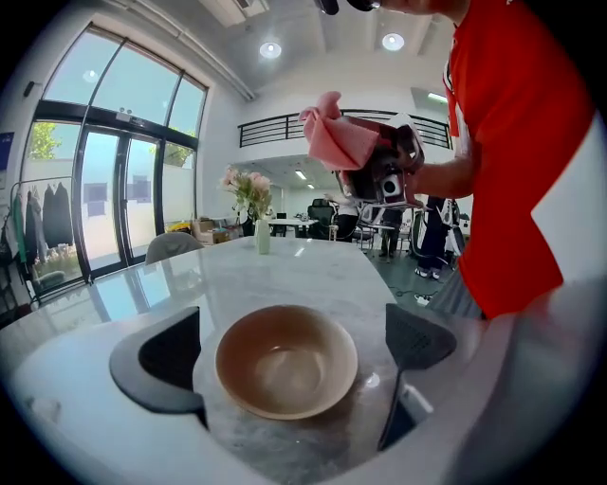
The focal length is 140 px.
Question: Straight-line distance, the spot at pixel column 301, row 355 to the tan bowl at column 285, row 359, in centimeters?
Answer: 1.9 centimeters

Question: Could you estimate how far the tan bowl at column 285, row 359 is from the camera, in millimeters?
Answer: 143 millimeters

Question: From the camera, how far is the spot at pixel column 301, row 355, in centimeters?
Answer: 14.8 centimeters

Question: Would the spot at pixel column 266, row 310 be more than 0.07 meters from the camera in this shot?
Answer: yes

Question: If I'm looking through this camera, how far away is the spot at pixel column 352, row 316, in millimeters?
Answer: 214 millimeters

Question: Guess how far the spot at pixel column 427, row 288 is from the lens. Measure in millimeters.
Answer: 1666 millimeters

